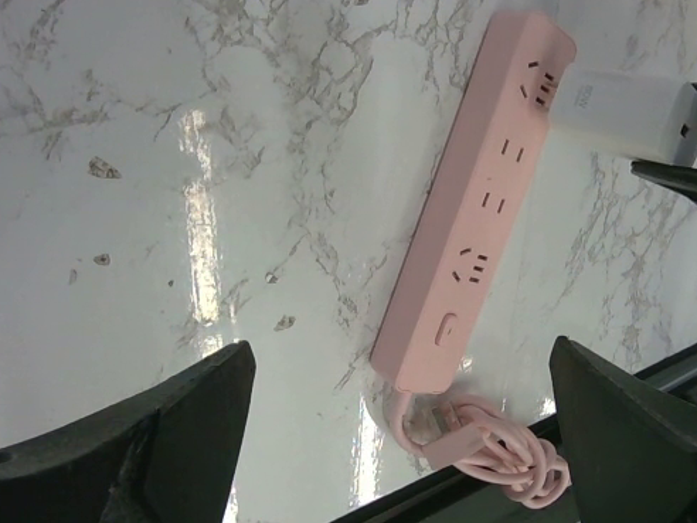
[INFO] the white USB charger plug lateral position vs fingertips (m): right by 0.102
[INFO] distance, fingertips to the pink power strip @ (500, 129) (m): 0.162
